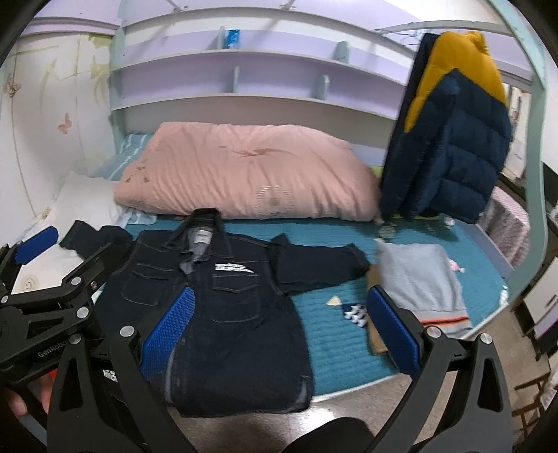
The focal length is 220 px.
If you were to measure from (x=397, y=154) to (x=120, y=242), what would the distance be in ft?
2.952

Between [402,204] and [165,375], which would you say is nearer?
[165,375]

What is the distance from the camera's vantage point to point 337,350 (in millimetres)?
425

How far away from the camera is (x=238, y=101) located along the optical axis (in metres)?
0.982

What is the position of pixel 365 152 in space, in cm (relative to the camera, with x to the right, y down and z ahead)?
(55.2, -48.6, 125.3)

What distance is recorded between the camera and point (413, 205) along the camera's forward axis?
60.6cm

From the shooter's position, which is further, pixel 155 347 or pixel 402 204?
pixel 402 204

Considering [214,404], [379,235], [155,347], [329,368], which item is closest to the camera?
[155,347]

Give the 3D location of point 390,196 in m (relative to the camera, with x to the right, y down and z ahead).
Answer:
(0.365, -0.104, 0.639)

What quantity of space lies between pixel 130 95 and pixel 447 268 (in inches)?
64.82

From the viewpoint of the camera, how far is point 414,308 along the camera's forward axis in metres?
0.379

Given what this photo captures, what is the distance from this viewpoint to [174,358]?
0.357m

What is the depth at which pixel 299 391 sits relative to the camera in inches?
13.60

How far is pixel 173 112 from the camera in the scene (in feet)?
3.194

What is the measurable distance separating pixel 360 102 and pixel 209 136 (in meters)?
0.894

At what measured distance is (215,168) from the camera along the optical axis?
26.70 inches

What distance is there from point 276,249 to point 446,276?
0.489 m
